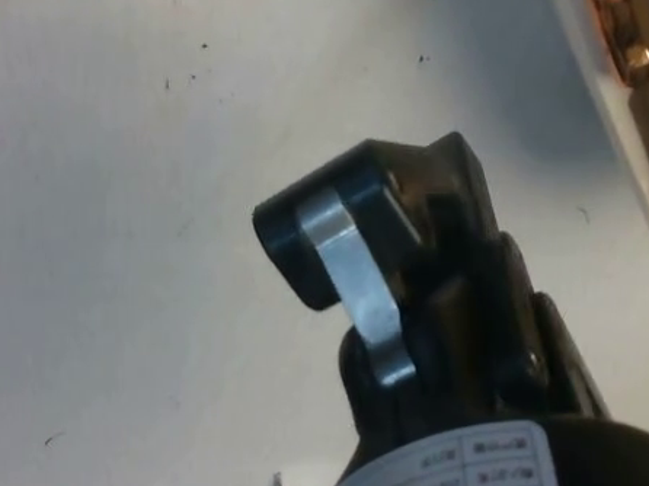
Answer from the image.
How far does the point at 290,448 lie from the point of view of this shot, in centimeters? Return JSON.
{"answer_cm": 59.8}
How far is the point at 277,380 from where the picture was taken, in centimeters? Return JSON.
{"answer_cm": 56.6}
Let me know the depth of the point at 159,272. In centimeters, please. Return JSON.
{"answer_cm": 51.2}
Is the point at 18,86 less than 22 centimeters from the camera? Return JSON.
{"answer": false}
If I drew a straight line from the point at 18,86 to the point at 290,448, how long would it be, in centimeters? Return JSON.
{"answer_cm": 29.5}
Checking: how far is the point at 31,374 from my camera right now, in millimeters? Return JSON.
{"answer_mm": 540}
